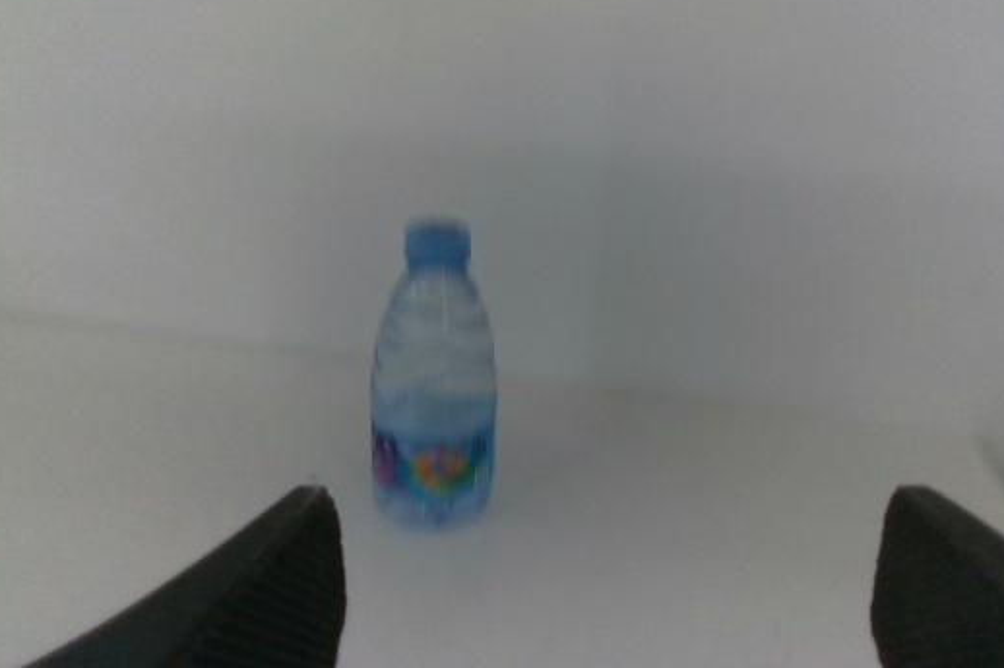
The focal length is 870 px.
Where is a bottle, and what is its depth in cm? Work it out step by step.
Pixel: (435, 407)
Endpoints: (434, 221), (434, 527)
Size in the image = 527 - 221 = 306 px
True size: about 16.2 cm
Distance = focal length * true size / size in the image = 870 * 16.2 / 306 = 46.1 cm
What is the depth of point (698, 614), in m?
0.42
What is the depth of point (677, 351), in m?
0.63
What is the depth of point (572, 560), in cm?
45.5
